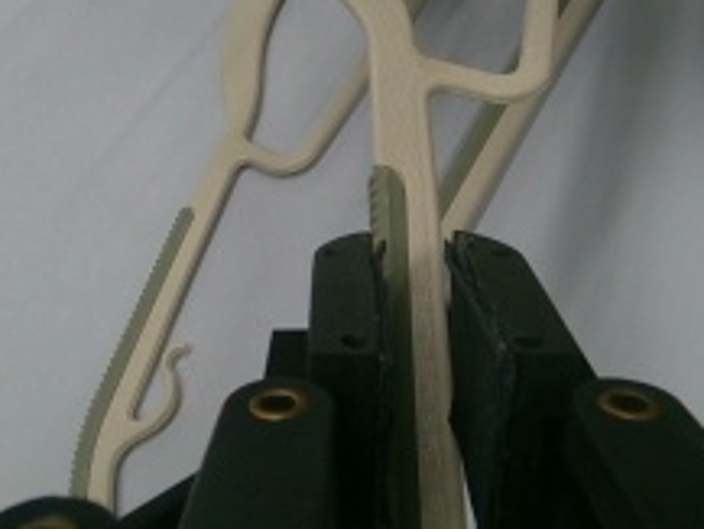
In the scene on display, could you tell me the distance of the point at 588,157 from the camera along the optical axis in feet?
0.666

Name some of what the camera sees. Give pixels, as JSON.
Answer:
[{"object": "top hanger", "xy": [403, 73]}]

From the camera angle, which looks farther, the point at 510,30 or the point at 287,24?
the point at 287,24

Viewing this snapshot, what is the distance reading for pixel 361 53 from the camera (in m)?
0.239

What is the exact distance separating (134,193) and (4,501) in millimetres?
102

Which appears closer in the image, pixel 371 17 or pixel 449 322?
pixel 449 322

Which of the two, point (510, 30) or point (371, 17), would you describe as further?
point (510, 30)

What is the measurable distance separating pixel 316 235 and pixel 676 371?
104 mm

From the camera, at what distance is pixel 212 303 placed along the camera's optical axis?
0.688 ft

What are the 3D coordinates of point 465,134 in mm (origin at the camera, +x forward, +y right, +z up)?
(214, 35, 40)

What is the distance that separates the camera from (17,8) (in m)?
0.292

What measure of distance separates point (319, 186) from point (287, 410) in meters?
0.152

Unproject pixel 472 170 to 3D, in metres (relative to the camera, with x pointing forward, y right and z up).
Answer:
(0.207, 0.035, 0.028)

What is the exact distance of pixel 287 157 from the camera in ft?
0.733

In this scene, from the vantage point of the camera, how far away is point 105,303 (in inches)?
8.56

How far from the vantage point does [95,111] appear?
0.255 m

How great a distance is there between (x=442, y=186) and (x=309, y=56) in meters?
0.075

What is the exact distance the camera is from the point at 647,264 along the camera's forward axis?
0.186 meters
